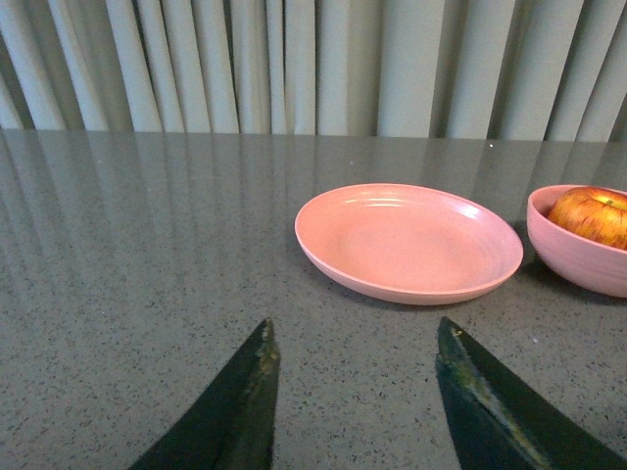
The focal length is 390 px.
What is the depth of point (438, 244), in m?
0.360
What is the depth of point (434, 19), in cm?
61.4
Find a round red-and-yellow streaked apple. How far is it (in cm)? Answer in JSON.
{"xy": [591, 211], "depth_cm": 30.1}
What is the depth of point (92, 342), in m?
0.250
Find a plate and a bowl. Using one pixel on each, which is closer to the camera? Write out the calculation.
Plate: pixel (404, 244), depth ≈ 35.9 cm
Bowl: pixel (593, 264), depth ≈ 27.1 cm
Depths: 27.1 < 35.9
Closer: bowl
